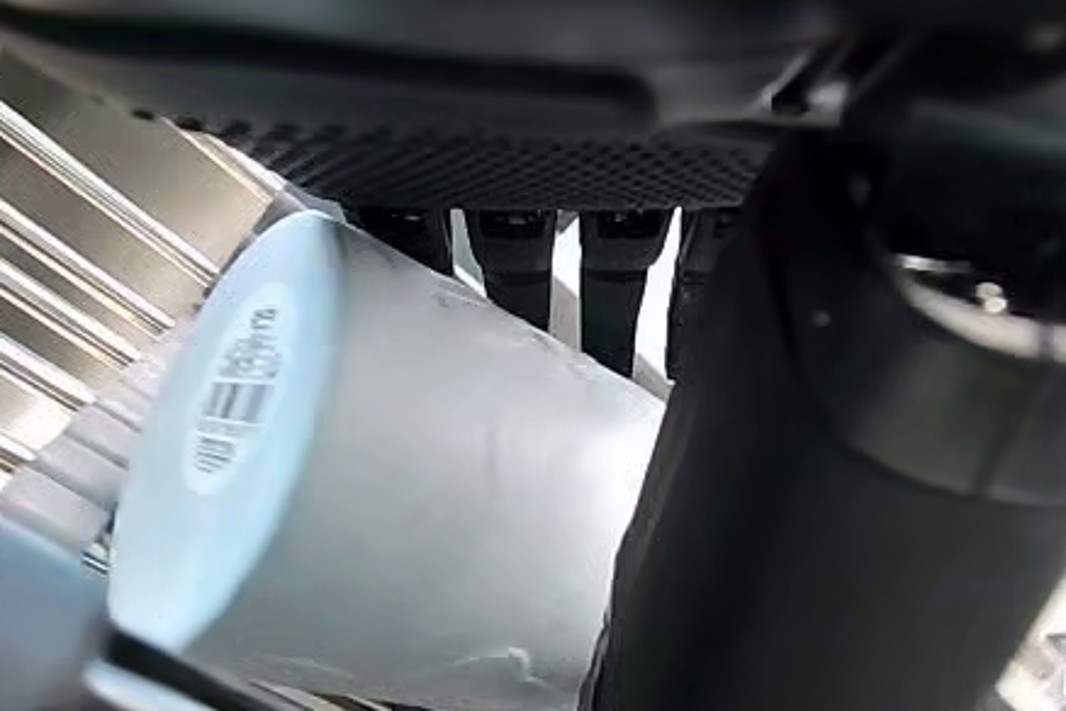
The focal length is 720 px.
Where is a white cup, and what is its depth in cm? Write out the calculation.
Location: (402, 507)
Edge pixels: (312, 688), (458, 285)
Apparent span = sqrt((458 - 312)^2 + (688 - 285)^2) = 429 px
Actual span ≈ 5.3 cm
Depth = focal length * actual span / apparent span = 720 * 5.3 / 429 = 8.9 cm
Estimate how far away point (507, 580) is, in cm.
8.8
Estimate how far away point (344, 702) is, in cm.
9.1
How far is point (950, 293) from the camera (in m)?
0.05
